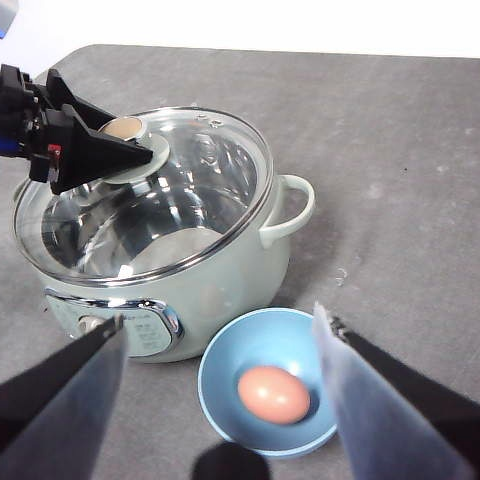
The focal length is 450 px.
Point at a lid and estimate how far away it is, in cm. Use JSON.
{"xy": [123, 229], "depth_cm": 51.2}
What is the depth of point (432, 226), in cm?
49.2
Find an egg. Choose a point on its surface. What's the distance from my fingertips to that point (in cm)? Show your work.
Where the fingertips would meet: at (223, 325), depth ≈ 13.4 cm
Egg: at (272, 394), depth ≈ 35.6 cm
Ahead = object depth − fingertip depth = 35.6 − 13.4 = 22.2 cm
Right of the fingertips ≈ 3.8 cm
Down from the fingertips ≈ 9.7 cm
Total distance = √(ahead² + right² + down²) = √(22.2² + 3.8² + 9.7²) = 24.5 cm
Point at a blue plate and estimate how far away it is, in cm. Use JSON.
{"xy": [272, 337], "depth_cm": 39.7}
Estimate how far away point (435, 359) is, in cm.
38.8
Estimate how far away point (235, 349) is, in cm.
39.0
